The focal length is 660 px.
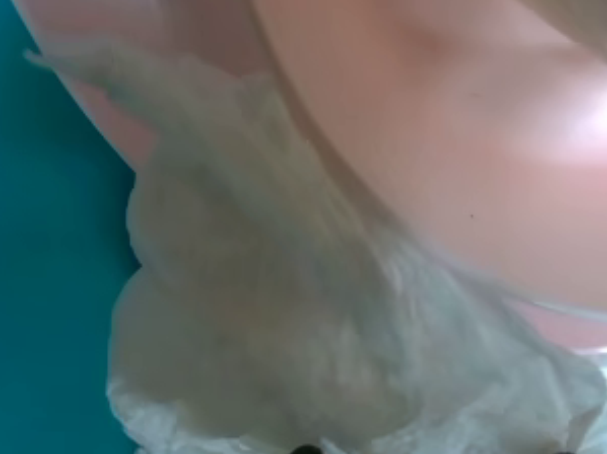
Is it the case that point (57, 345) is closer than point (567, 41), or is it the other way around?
point (567, 41)

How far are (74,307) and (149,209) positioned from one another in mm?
38

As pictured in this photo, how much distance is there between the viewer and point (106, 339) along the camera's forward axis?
0.14 meters

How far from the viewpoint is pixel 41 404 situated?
0.492ft

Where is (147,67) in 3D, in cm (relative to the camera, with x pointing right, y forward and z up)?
(-2.3, 10.7, 2.4)

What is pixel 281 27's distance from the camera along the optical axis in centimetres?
11.1

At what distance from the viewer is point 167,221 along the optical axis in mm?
114

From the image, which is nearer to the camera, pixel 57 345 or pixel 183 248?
pixel 183 248

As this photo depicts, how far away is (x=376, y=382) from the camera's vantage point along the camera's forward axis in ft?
0.31

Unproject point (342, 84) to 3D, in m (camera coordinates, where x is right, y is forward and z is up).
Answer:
(0.007, 0.113, 0.024)

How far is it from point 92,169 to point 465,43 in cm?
7.2

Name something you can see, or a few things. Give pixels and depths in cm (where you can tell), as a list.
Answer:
- crumpled white napkin [244,388]
- pale pink plate [457,144]: 11.4 cm

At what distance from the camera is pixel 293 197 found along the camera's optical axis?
10.7 centimetres

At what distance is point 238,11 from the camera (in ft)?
0.37

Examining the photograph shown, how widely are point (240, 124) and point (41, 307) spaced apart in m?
0.06

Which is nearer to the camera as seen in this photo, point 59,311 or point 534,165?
point 534,165

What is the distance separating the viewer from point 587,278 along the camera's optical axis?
8.8 cm

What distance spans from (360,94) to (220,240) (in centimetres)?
3.4
